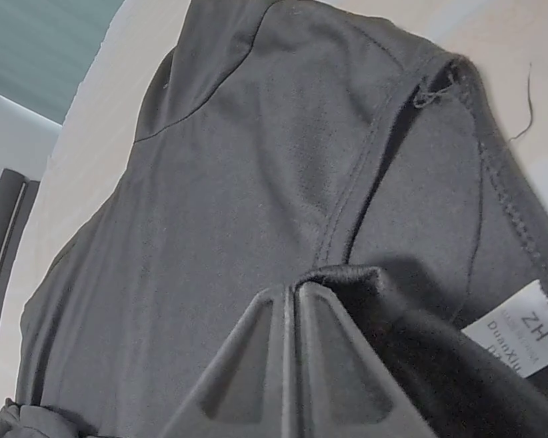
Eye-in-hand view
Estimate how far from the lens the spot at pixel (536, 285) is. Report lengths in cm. Approximately 7.8cm.
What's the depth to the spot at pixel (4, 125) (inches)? Approximately 75.0in.
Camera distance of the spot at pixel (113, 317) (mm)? Approximately 239mm.
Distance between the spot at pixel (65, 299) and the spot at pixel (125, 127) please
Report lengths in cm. Approximately 20.1cm.
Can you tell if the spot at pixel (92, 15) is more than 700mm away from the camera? Yes.
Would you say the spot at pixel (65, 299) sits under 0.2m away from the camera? No.
